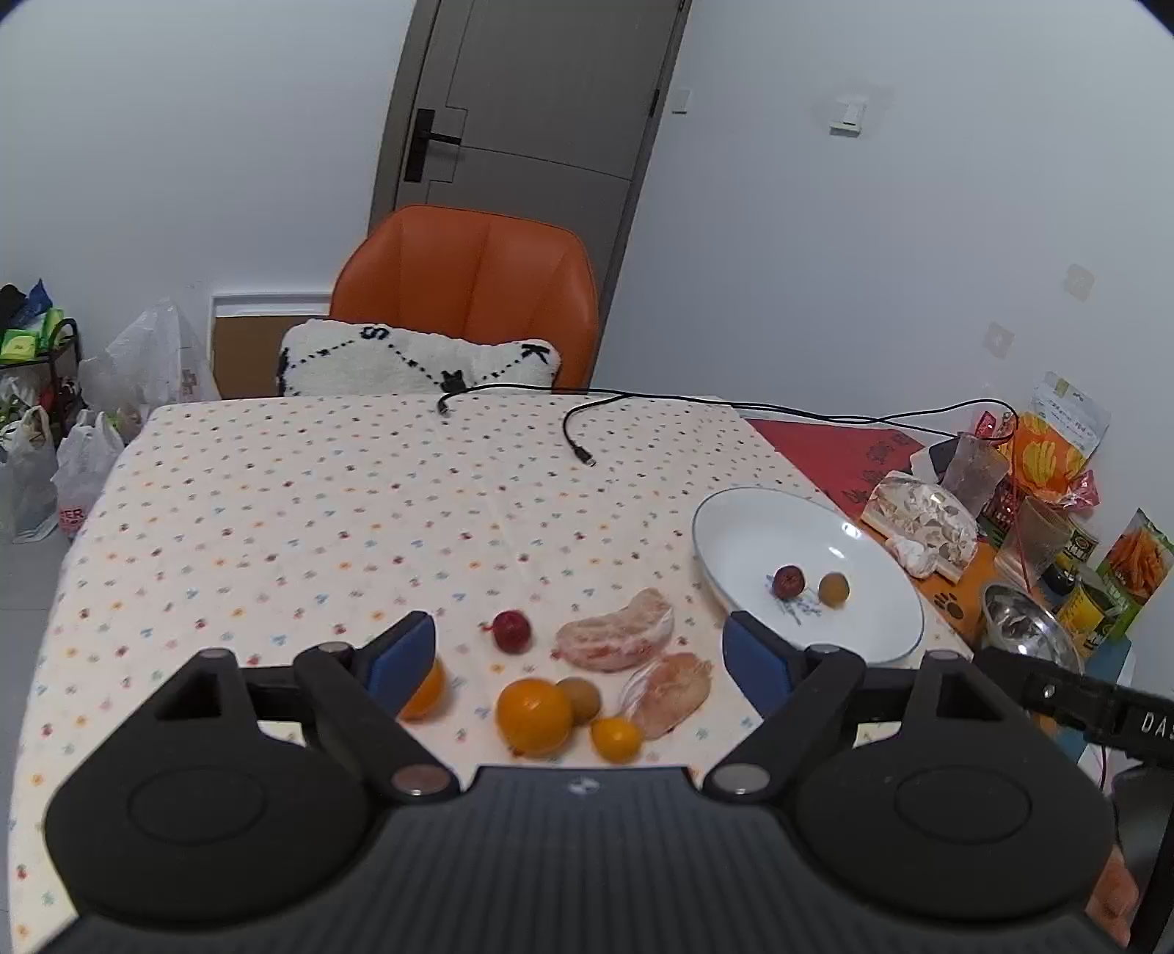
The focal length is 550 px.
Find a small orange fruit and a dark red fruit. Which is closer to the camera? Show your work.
Small orange fruit: pixel (617, 740), depth ≈ 25.6 cm
Dark red fruit: pixel (511, 627), depth ≈ 30.8 cm
Compare the depths: 25.6 < 30.8
Answer: small orange fruit
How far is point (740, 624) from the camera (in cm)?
13.2
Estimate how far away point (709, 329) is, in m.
1.467
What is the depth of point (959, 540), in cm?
48.1
